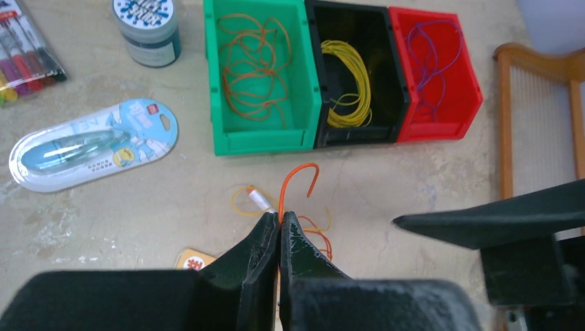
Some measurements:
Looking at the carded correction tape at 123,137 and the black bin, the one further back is the black bin.
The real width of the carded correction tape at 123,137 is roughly 73 mm.
